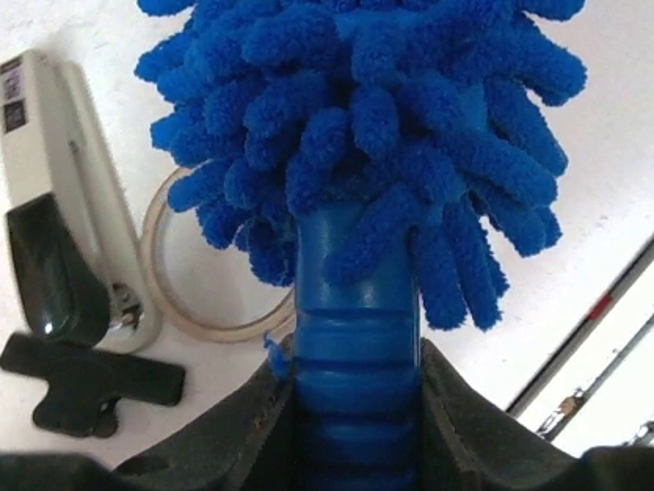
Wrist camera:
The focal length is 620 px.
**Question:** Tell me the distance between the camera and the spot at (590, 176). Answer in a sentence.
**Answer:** The photo places the spot at (590, 176) at a depth of 26 cm.

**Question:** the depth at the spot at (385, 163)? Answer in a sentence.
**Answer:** The distance from the camera to the spot at (385, 163) is 11 cm.

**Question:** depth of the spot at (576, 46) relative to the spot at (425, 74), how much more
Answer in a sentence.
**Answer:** The distance from the camera to the spot at (576, 46) minus the distance to the spot at (425, 74) comes out to 16 cm.

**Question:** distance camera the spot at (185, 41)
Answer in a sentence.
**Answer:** From where the picture was taken, the spot at (185, 41) is about 12 cm away.

